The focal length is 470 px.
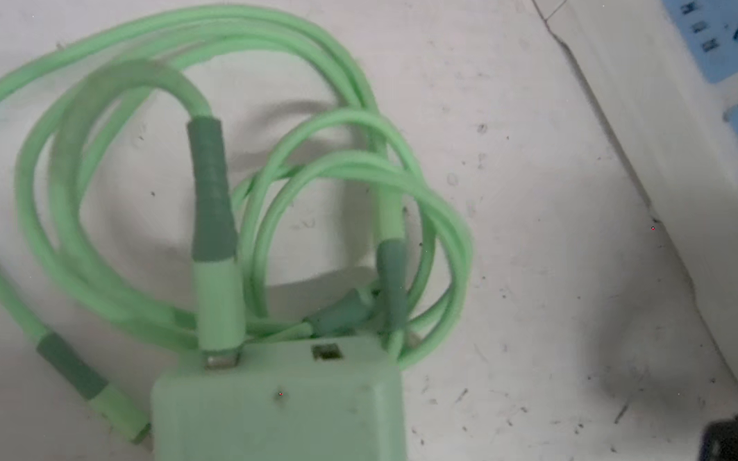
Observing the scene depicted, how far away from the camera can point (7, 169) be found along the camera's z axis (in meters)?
0.107

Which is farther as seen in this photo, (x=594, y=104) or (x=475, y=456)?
(x=594, y=104)

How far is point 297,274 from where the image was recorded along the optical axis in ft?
0.425

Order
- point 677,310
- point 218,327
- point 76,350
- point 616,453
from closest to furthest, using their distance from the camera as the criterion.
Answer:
1. point 218,327
2. point 76,350
3. point 616,453
4. point 677,310

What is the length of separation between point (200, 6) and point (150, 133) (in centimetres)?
3.9

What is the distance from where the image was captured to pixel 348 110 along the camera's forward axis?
0.136m

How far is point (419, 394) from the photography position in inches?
5.30

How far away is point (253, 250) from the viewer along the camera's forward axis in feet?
0.402

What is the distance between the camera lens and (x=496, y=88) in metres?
0.174

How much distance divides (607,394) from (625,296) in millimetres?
32

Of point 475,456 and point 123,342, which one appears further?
point 475,456

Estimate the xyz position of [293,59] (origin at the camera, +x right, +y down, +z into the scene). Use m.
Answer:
(-0.024, -0.048, 0.147)

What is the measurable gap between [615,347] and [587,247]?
31 millimetres

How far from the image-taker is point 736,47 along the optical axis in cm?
17.6

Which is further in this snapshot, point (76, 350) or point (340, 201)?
point (340, 201)

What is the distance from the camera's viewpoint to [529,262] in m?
0.161

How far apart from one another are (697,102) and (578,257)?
52mm

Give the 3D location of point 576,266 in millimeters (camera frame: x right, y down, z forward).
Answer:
(66, 12, 167)

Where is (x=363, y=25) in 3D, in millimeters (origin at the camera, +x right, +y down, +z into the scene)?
(-4, -61, 160)

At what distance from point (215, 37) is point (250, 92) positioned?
0.057ft

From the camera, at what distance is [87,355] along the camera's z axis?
0.103m

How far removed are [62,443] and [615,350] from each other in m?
0.165

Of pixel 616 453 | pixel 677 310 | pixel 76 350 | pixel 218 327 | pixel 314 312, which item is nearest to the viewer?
pixel 218 327
